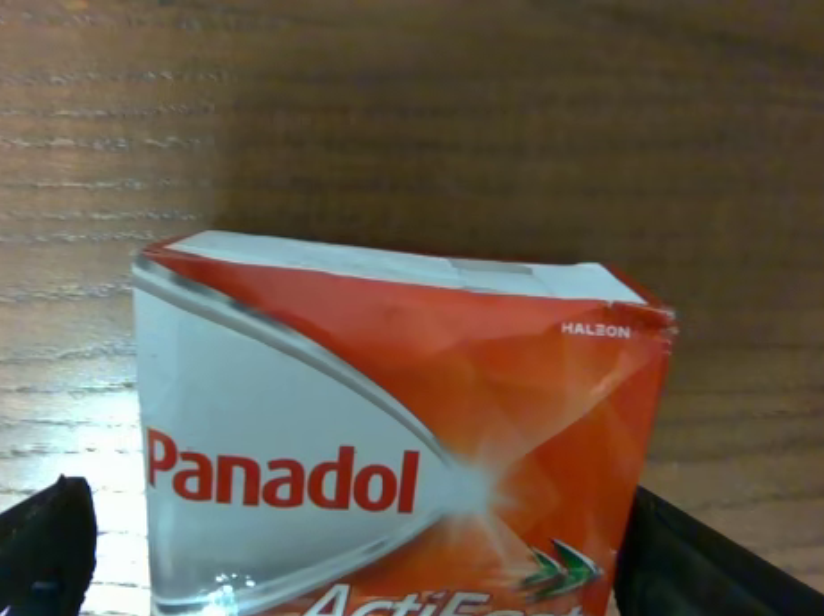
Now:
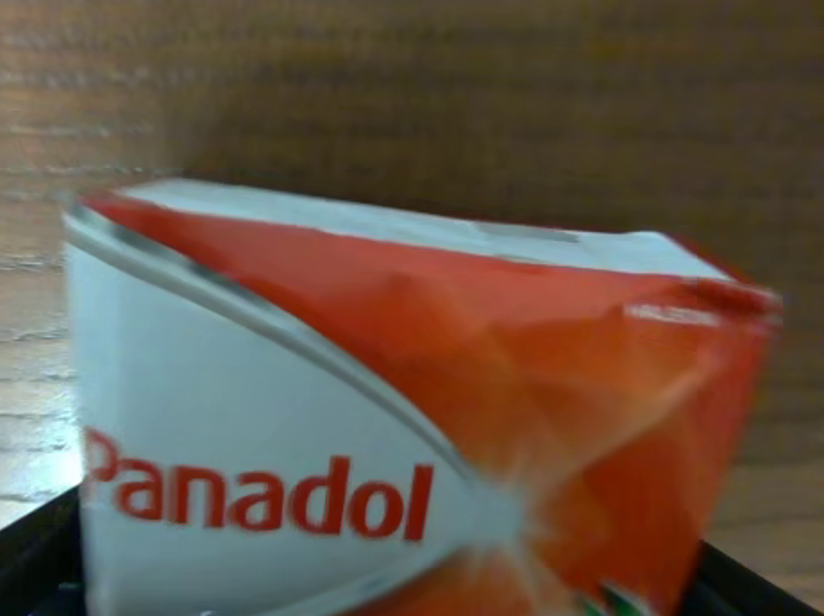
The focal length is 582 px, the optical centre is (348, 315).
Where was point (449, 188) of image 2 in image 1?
[422, 231]
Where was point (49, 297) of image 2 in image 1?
[88, 321]
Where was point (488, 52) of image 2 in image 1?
[452, 123]
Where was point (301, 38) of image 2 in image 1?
[300, 111]
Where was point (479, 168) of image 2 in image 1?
[446, 215]
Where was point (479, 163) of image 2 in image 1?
[446, 211]
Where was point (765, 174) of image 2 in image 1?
[679, 219]
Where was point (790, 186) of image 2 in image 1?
[700, 229]
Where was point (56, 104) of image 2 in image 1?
[100, 163]
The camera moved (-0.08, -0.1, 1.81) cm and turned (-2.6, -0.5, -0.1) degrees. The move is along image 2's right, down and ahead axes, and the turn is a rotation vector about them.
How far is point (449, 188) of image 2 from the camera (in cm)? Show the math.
In image 1: (422, 231)
Lens distortion: small
Without the rotation = (422, 231) rotated by (2.6, 0.5, 0.1) degrees = (428, 204)
Parallax in x = 428 - 449 = -21 px
Pixels from centre = 428 - 348 = 80 px
Depth = (focal length * move right - pixels from centre * move ahead) / parallax = (582 * (-0.08) - 80 * 1.81) / (-21) = (-46.56 - 144.8) / (-21) = -191.36 / (-21) = 9.1 cm
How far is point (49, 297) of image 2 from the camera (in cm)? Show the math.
In image 1: (88, 321)
Lens distortion: small
Without the rotation = (88, 321) rotated by (2.6, 0.5, 0.1) degrees = (94, 294)
Parallax in x = 94 - 49 = 45 px
Pixels from centre = 94 - 348 = -254 px
Depth = (focal length * move right - pixels from centre * move ahead) / parallax = (582 * (-0.08) - (-254) * 1.81) / 45 = (-46.56 - (-459.74)) / 45 = 413.18 / 45 = 9.2 cm
